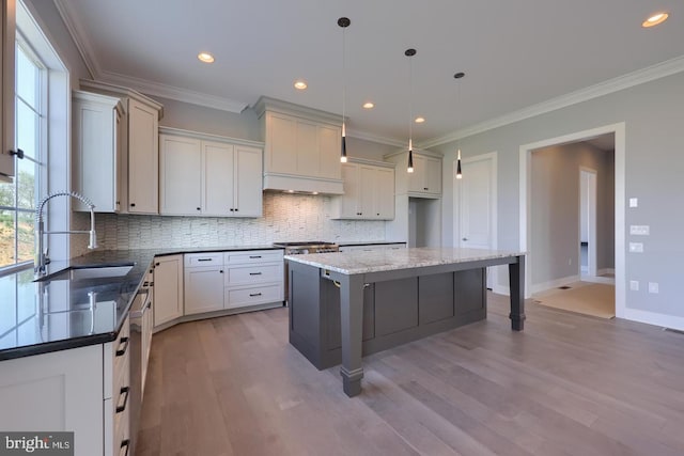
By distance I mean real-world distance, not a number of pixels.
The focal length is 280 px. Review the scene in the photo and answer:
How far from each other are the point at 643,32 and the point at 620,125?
1199 millimetres

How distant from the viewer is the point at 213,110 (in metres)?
4.03

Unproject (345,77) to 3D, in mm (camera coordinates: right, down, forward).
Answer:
(45, -1805, 3400)

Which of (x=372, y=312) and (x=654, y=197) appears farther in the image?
(x=654, y=197)

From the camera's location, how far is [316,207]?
4898 mm

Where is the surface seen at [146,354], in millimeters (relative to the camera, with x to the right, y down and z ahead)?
(-1472, 952, 2143)

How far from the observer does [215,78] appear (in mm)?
3424

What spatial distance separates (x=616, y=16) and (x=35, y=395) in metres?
4.18

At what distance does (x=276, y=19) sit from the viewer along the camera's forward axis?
2.45 metres

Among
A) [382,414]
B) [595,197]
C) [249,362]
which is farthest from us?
[595,197]

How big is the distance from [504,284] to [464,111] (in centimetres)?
286

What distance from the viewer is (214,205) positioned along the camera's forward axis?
3.71 meters

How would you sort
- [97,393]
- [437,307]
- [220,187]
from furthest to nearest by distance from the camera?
[220,187], [437,307], [97,393]

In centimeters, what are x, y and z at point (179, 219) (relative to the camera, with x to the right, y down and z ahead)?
(-216, -11, 377)

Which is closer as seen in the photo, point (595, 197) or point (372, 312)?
point (372, 312)

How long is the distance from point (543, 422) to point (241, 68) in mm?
4054

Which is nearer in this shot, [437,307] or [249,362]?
[249,362]

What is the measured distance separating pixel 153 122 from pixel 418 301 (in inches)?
139

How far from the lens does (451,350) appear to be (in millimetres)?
2621

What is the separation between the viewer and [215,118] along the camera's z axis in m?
4.05

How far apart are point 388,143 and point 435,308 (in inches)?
149

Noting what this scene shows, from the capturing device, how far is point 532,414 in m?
1.73

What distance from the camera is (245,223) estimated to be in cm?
421
